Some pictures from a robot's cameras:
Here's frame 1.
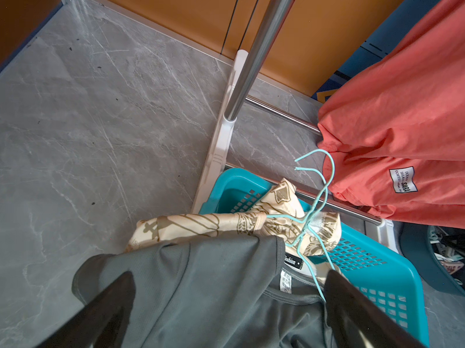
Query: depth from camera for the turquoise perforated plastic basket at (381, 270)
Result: 0.326 m
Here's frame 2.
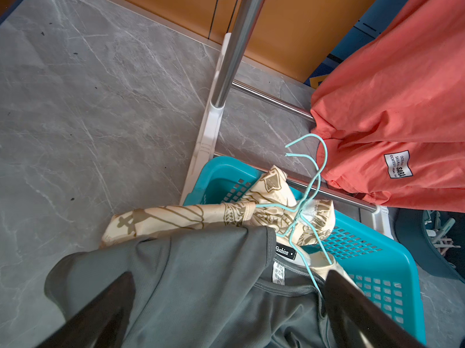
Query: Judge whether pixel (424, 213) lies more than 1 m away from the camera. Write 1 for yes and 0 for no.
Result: 0
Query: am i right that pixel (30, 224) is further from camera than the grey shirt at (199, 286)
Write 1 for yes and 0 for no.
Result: 1
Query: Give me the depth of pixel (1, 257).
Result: 0.229 m
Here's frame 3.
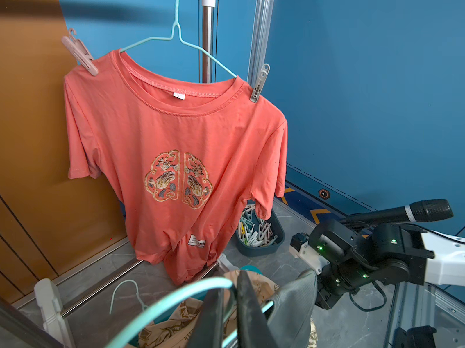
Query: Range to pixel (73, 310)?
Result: 0.483 m
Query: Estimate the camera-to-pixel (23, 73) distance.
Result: 0.348 m
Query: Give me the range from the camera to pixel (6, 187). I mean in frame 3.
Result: 0.398 m
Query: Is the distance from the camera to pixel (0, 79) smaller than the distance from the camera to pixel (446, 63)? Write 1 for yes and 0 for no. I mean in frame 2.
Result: 0
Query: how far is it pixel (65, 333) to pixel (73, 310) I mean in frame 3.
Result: 0.054 m
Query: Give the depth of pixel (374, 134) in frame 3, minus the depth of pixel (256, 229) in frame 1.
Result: 0.358 m
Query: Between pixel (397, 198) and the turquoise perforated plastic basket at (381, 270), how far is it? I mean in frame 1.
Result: 0.137 m
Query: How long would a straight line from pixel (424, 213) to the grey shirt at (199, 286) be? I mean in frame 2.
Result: 0.481 m
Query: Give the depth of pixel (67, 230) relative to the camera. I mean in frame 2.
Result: 0.258 m
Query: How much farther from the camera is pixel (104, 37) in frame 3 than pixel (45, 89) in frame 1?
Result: 0.094 m
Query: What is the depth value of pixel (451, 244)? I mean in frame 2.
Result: 0.452 m
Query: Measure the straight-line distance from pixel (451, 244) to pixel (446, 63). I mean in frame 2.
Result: 0.419 m
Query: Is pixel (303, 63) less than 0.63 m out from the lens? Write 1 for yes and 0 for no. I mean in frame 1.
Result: 1
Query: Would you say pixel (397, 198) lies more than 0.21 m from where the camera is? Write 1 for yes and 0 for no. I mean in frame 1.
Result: 1
